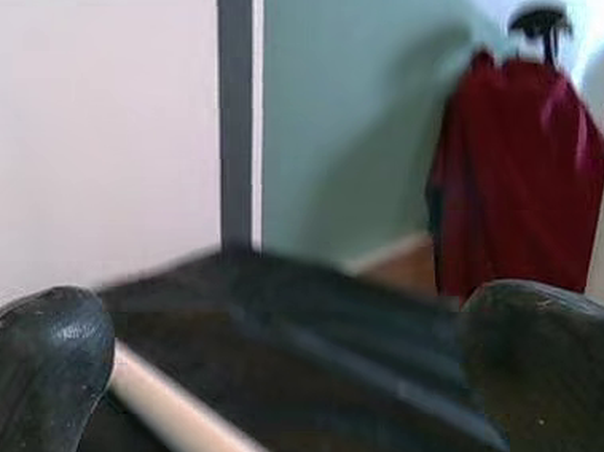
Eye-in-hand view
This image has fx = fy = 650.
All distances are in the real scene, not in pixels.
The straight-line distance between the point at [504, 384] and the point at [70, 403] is 5.8 centimeters.
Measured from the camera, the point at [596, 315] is 8.0 centimeters away.
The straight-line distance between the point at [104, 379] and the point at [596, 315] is 6.6 centimeters.
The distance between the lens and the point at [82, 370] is 8.1 centimeters.
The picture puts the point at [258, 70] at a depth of 82.5 centimeters.
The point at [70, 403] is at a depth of 7.7 centimeters.
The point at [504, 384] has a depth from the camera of 9.0 centimeters.
